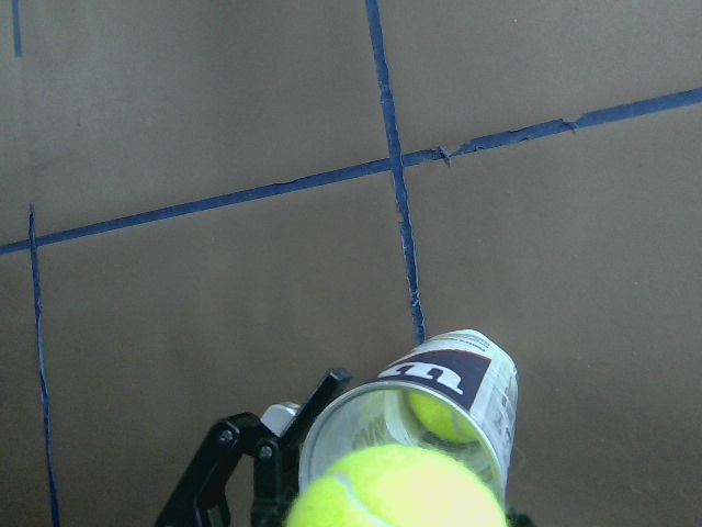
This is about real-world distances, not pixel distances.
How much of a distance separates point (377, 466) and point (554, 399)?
26.1 cm

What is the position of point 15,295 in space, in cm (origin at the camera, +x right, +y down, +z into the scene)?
(-35.8, 3.7, 53.8)

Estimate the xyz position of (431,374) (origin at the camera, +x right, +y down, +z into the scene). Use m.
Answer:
(0.035, 0.050, 0.222)

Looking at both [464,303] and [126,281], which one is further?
[126,281]

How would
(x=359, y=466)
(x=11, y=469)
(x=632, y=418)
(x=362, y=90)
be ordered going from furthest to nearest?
(x=11, y=469) > (x=362, y=90) > (x=632, y=418) > (x=359, y=466)

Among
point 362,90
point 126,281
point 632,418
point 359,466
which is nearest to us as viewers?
point 359,466

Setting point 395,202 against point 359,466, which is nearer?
point 359,466

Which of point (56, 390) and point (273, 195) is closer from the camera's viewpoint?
point (273, 195)

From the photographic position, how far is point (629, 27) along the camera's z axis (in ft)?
1.16

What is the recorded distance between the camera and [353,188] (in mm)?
416

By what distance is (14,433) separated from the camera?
0.53 m

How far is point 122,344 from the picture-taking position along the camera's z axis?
1.609 ft

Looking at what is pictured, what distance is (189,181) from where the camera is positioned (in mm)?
469

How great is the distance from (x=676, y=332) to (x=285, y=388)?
295mm

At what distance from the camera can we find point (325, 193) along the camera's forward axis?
42.4cm

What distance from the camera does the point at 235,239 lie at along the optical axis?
452 mm

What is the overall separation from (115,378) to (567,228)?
1.403ft

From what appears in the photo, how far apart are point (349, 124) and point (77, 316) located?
33.5cm

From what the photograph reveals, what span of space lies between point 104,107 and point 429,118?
0.33 m

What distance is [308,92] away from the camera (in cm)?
43.1

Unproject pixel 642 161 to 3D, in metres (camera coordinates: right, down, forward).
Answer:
(0.200, -0.069, 0.347)

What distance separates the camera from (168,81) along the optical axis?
48.0 centimetres

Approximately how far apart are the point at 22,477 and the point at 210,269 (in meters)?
0.32
